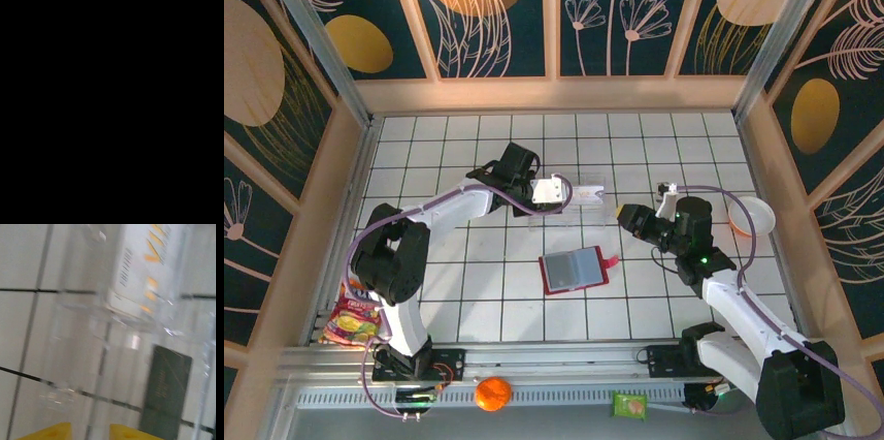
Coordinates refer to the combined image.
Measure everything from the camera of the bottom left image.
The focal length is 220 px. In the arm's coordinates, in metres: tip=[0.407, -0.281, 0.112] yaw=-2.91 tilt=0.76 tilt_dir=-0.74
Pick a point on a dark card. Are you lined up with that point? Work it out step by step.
Dark card: at (167, 388)
Where the gripper would land if it went straight down: (145, 412)
Error right in the picture ≈ 0.026 m
Error up in the picture ≈ 0.020 m
Picture right, in the arm's axes = (cos(yaw), sin(yaw)) = (cos(-2.91), sin(-2.91)) = (-0.973, -0.230)
Picture up, in the arm's axes = (-sin(yaw), cos(yaw)) = (0.230, -0.973)
Move = error right · picture right + error up · picture up = 0.026 · (-0.973, -0.230) + 0.020 · (0.230, -0.973) = (-0.021, -0.025) m
New position = tip + move = (0.407, -0.281) + (-0.021, -0.025) = (0.386, -0.306) m
Length of the move = √((-0.021)² + (-0.025)²) = 0.033 m
Lined up (within 0.02 m)? 0.033 ≥ 0.02, so no
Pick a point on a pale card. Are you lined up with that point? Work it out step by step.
Pale card: at (148, 268)
Where the gripper would land if it went straight down: (145, 412)
Error right in the picture ≈ 0.023 m
Error up in the picture ≈ 0.083 m
Picture right, in the arm's axes = (cos(yaw), sin(yaw)) = (cos(-2.91), sin(-2.91)) = (-0.973, -0.230)
Picture up, in the arm's axes = (-sin(yaw), cos(yaw)) = (0.230, -0.973)
Move = error right · picture right + error up · picture up = 0.023 · (-0.973, -0.230) + 0.083 · (0.230, -0.973) = (-0.003, -0.086) m
New position = tip + move = (0.407, -0.281) + (-0.003, -0.086) = (0.404, -0.367) m
Length of the move = √((-0.003)² + (-0.086)²) = 0.086 m
Lined up (within 0.02 m)? 0.086 ≥ 0.02, so no
